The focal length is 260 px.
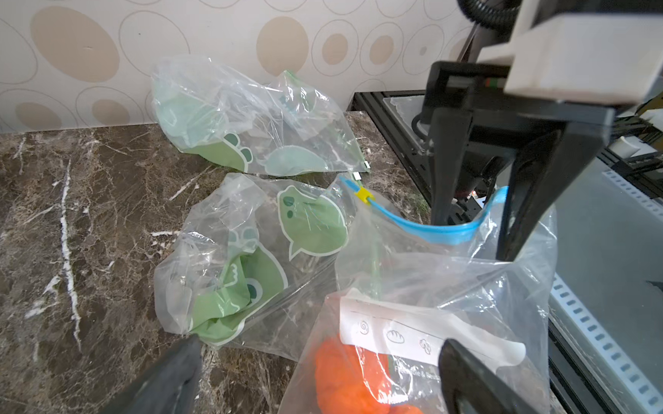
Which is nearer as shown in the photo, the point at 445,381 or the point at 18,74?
the point at 445,381

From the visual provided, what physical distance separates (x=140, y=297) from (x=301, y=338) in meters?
0.188

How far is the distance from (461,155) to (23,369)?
0.413 metres

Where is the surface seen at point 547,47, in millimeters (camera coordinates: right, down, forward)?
(67, -47, 83)

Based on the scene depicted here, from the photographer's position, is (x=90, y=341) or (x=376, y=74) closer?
(x=90, y=341)

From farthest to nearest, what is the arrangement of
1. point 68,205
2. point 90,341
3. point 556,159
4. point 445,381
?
point 68,205 → point 90,341 → point 556,159 → point 445,381

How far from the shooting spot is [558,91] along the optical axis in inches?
3.40

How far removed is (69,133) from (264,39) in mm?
366

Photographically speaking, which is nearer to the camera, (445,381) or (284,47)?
(445,381)

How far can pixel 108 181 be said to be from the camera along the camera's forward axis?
360 millimetres

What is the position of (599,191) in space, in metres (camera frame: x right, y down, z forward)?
(0.554, -0.031, 0.561)

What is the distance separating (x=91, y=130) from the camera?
0.411m

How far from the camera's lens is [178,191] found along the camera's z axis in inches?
14.64

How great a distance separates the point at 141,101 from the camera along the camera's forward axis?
1.568 feet

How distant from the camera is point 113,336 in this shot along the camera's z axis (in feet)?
0.833

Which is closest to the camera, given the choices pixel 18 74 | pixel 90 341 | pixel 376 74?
pixel 90 341

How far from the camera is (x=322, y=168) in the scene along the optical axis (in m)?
0.435

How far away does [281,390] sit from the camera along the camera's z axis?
0.841 ft

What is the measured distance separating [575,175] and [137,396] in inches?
8.23

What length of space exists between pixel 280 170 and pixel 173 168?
0.170 meters

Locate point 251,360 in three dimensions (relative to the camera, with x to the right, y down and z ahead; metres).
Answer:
(-0.085, 0.151, 0.266)

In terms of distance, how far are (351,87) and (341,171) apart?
0.888 ft

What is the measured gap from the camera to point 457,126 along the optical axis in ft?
0.516
